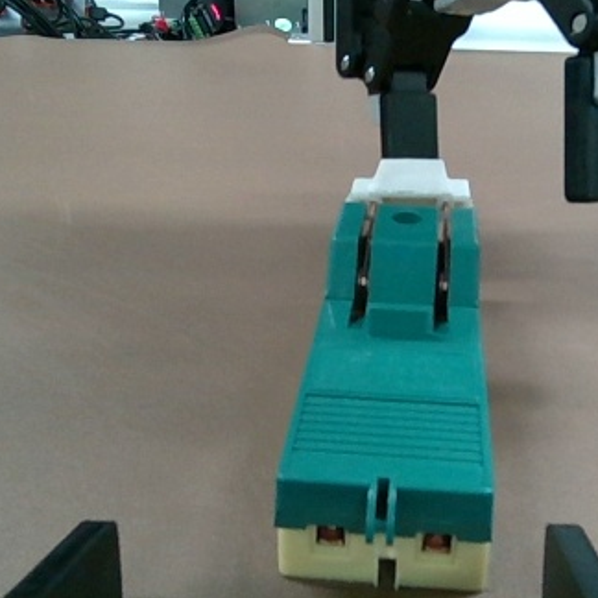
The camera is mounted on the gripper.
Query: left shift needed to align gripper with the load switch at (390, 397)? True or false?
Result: false
